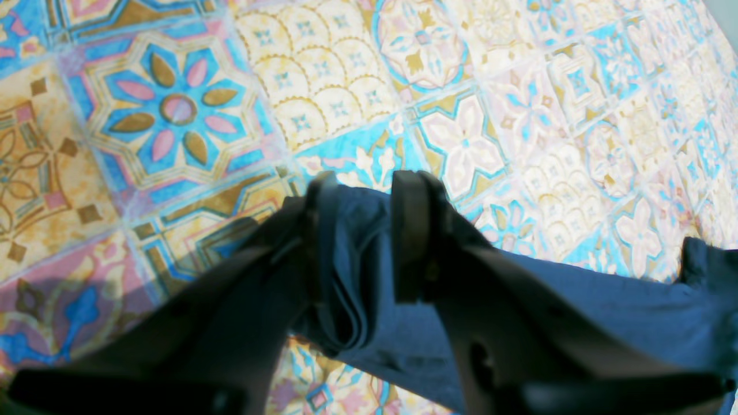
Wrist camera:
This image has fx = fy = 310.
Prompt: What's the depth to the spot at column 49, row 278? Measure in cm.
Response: About 14 centimetres.

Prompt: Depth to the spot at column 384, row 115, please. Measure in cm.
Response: About 22 centimetres.

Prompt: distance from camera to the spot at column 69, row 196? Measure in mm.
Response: About 145 millimetres.

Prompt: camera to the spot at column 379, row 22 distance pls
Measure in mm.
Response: About 231 millimetres.

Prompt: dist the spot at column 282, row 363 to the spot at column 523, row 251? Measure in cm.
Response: About 20 centimetres.

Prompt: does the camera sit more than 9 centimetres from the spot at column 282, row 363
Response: Yes.

